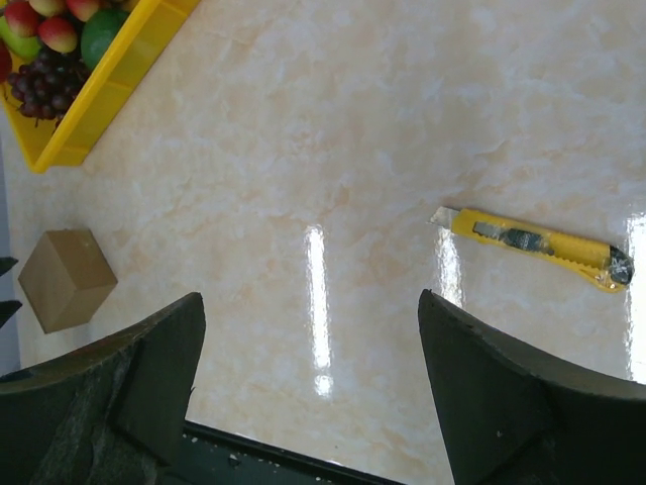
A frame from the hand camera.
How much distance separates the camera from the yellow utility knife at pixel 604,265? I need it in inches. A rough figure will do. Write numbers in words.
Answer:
Eleven inches.
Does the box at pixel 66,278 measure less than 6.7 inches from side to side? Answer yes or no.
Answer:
Yes.
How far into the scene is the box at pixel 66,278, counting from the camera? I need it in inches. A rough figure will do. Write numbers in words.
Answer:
Twenty-one inches.
